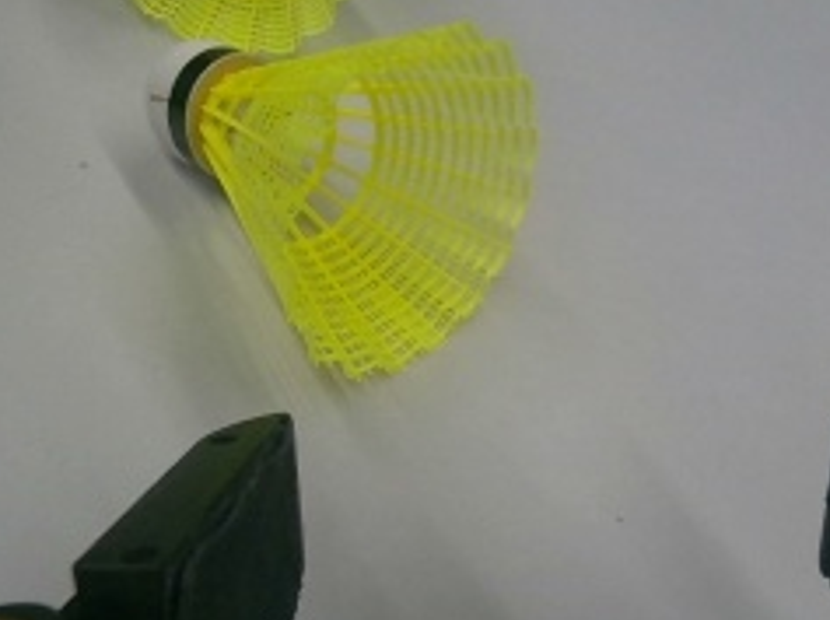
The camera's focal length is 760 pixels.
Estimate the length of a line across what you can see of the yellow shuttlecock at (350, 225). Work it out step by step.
Real span ≈ 6.0 cm
Edges: (339, 51), (361, 372)
Apparent span = √((361 - 339)² + (372 - 51)²) = 322 px
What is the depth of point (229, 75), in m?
0.150
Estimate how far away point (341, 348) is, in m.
0.152
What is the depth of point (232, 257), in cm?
16.1
